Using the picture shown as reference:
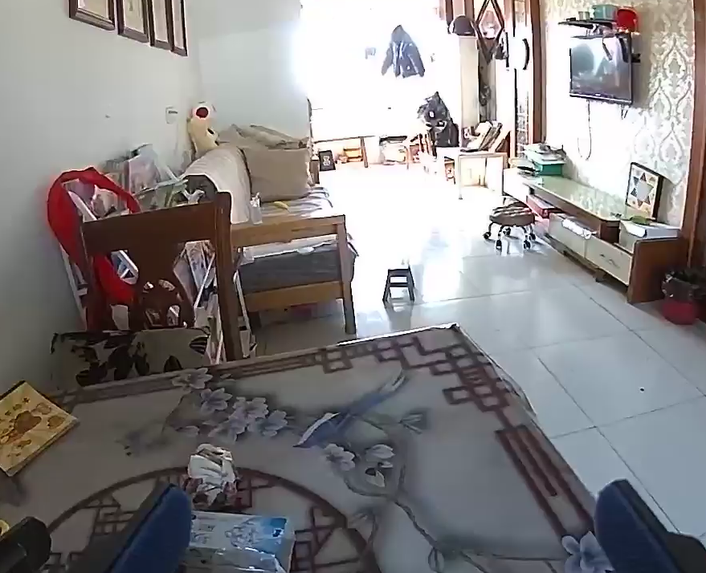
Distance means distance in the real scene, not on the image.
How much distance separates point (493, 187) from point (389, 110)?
63.27 inches

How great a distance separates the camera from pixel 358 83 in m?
5.08

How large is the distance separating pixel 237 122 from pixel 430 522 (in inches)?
143.58

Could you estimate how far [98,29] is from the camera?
145.2 centimetres

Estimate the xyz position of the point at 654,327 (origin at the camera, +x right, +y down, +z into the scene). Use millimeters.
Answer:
(1509, 174, 2153)

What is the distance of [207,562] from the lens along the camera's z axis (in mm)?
411

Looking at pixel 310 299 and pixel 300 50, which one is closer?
pixel 310 299

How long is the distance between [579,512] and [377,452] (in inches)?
9.65

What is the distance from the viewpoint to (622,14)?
7.828 ft

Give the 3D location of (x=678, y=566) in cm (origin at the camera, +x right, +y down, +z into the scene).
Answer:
(6.1, 5.1, 6.7)

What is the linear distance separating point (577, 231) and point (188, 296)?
2539mm

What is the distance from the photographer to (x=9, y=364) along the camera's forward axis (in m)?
0.84

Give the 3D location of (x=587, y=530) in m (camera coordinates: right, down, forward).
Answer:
(0.232, 0.239, 0.408)

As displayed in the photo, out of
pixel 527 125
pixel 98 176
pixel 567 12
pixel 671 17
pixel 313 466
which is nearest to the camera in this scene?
pixel 313 466

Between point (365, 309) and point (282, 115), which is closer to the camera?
point (365, 309)

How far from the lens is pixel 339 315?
2544mm

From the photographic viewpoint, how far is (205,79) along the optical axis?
337.5 centimetres

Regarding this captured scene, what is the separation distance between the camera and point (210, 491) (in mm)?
475

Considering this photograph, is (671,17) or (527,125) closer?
(671,17)

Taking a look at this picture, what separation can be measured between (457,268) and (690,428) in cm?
180.8

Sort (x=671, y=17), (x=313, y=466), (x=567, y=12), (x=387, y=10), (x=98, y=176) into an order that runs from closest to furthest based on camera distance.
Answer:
(x=313, y=466), (x=98, y=176), (x=671, y=17), (x=567, y=12), (x=387, y=10)

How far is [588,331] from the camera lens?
2199mm

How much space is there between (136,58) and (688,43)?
2.77m
